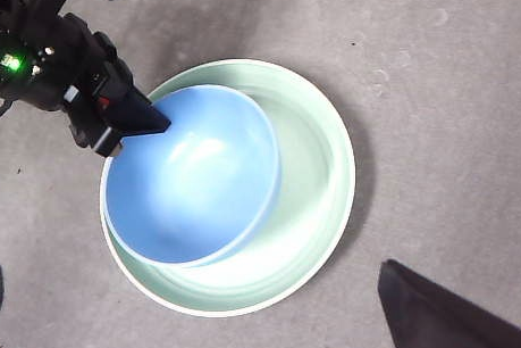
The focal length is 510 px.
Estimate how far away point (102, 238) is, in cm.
42.7
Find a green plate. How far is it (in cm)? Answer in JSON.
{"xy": [299, 238], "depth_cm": 37.1}
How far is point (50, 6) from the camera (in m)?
0.296
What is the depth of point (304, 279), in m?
0.339
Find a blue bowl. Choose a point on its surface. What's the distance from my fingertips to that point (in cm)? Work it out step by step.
Where the fingertips would meet: pixel (194, 277), depth: about 12.3 cm
Blue bowl: pixel (193, 189), depth: about 40.1 cm
Ahead = object depth - fingertip depth = 40.1 - 12.3 = 27.8 cm
Right of the fingertips: about 0.1 cm
Down from the fingertips: about -0.2 cm
Distance = sqrt(ahead^2 + right^2 + down^2) = sqrt(27.8^2 + 0.1^2 + (-0.2)^2) = 27.8 cm
